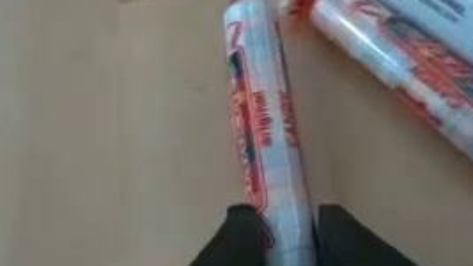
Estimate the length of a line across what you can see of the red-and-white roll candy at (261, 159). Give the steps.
Physical size ~ 1.1 cm
Endpoints: (241, 162), (299, 154)
Size in the image = sqrt((299 - 241)**2 + (162 - 154)**2) = 59 px
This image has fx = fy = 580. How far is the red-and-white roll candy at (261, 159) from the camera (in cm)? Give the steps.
Distance from the camera = focal length * physical size / size in the image = 580 * 1.1 / 59 = 10.8 cm
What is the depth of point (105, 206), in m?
0.123
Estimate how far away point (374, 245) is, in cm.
8.7
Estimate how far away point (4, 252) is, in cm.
12.3
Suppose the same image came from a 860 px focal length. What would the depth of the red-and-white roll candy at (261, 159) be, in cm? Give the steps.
Distance from the camera = focal length * physical size / size in the image = 860 * 1.1 / 59 = 16.0 cm
